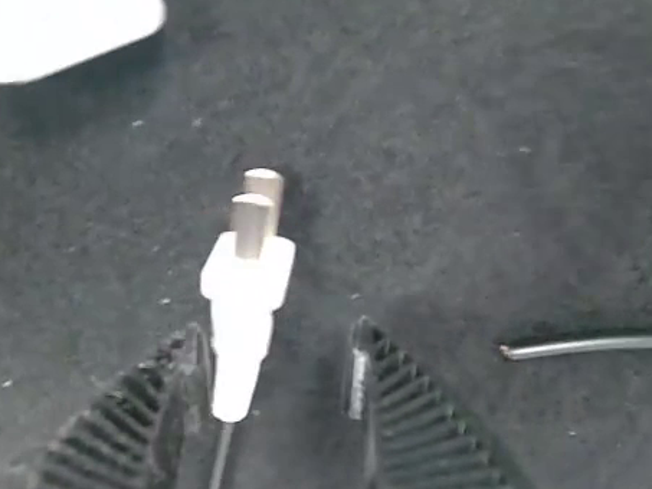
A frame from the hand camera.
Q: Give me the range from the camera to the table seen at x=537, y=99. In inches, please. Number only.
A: 5.3
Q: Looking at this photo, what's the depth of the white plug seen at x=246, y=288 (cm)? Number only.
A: 11.3
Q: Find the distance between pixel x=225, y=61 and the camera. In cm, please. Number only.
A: 12.2
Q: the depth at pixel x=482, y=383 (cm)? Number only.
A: 15.2
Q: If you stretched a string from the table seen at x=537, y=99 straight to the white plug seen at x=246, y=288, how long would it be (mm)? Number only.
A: 69
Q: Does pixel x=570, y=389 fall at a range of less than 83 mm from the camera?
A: Nope.
